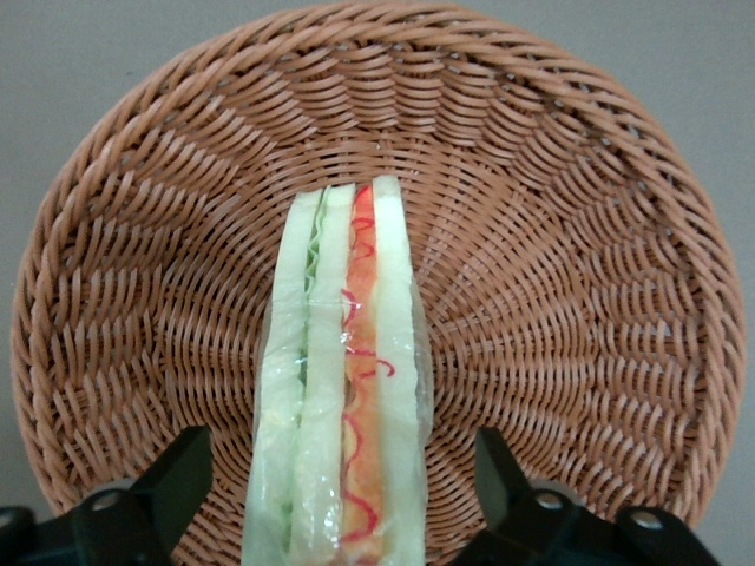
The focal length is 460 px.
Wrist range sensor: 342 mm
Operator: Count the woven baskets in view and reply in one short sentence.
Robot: There is one woven basket.
Operator: For the fingers to point straight at the sandwich at <348, 389>, how much horizontal and vertical travel is needed? A rough figure will do.
Robot: 0.00 meters right, 0.03 meters up
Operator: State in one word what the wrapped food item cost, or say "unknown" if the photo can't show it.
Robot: Unknown
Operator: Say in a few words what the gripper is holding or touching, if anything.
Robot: Nothing, the gripper is open
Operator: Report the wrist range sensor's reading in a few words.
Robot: 342 mm
Operator: How far must I push the gripper forward so the fingertips line up with the woven basket at <566, 236>? A rough figure will do.
Robot: 0.06 meters
Operator: If you want to line up with the woven basket at <566, 236>, is it a left or a right move?
Robot: Right
